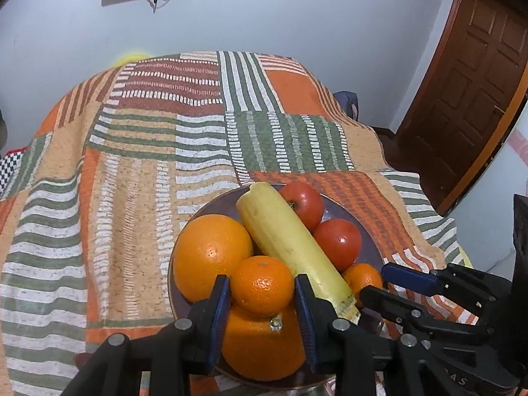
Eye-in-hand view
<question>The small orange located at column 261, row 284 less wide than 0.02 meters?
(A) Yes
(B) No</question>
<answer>(B) No</answer>
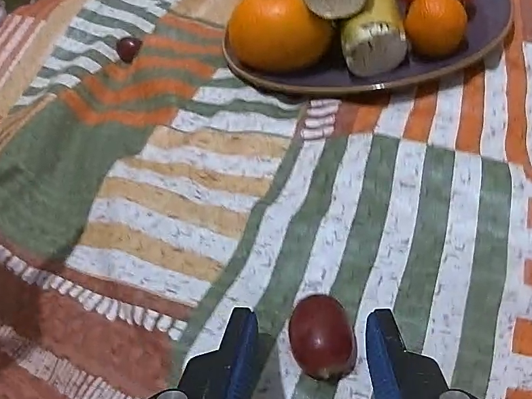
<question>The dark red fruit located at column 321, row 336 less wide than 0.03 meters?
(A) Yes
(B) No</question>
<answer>(A) Yes</answer>
